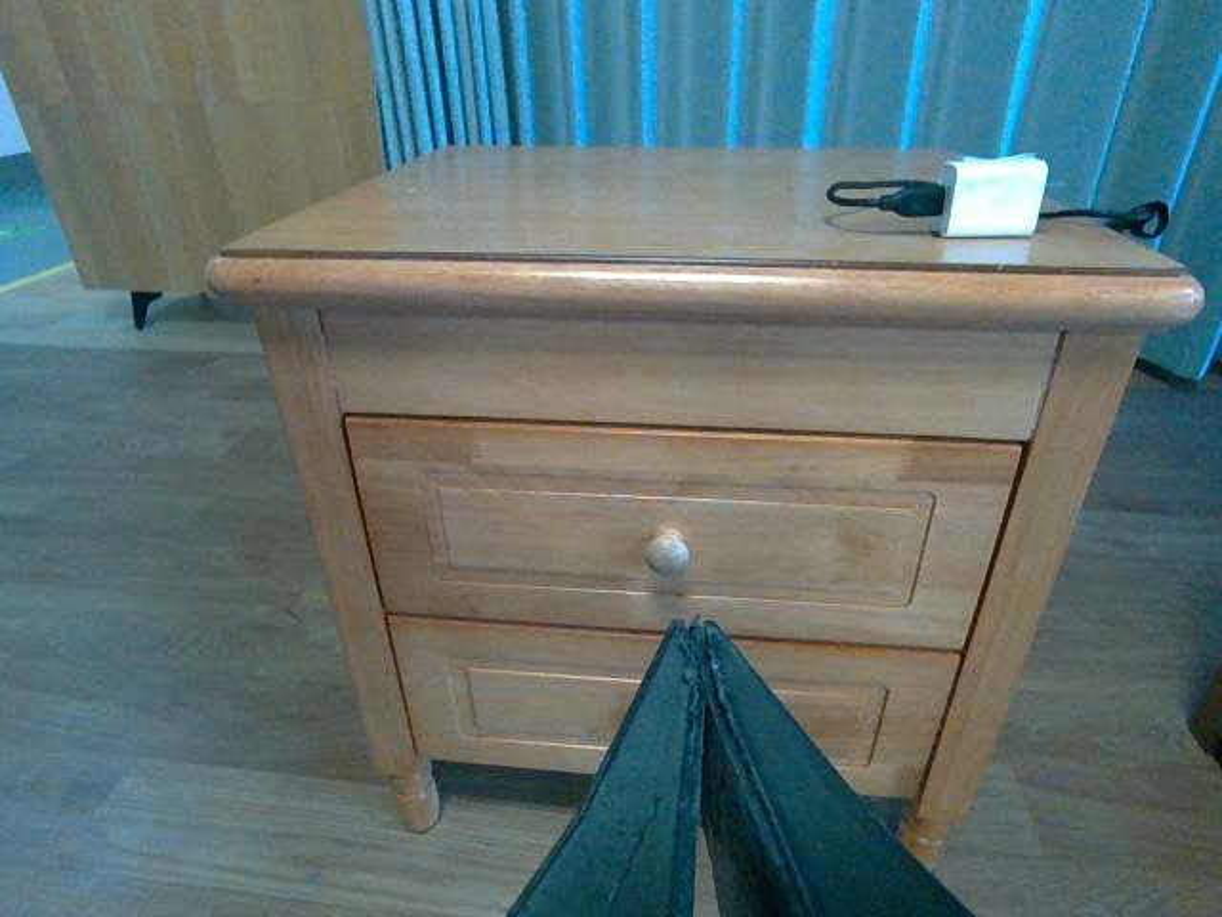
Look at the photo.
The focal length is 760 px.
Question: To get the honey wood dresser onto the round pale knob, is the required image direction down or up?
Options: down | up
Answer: down

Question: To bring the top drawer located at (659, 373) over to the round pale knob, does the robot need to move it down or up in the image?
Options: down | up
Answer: down

